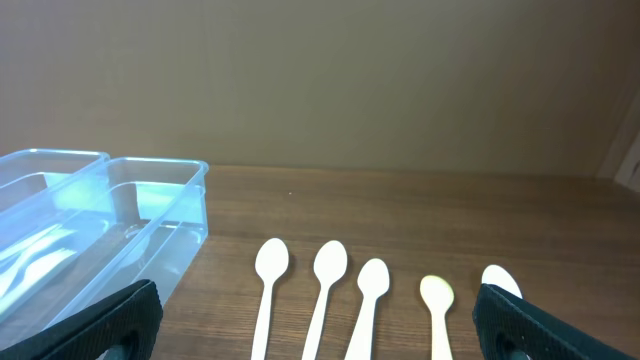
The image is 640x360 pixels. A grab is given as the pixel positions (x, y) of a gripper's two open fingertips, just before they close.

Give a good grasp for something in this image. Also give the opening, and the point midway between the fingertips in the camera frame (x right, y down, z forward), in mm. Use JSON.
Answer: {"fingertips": [[305, 268], [355, 272]], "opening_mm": 57, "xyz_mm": [15, 104, 370]}

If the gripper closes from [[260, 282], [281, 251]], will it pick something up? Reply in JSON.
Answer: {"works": false, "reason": "finger_hits_object"}

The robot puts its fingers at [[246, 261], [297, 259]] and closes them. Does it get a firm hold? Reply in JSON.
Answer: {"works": true}

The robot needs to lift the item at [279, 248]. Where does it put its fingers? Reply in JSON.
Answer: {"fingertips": [[247, 266], [296, 265]]}

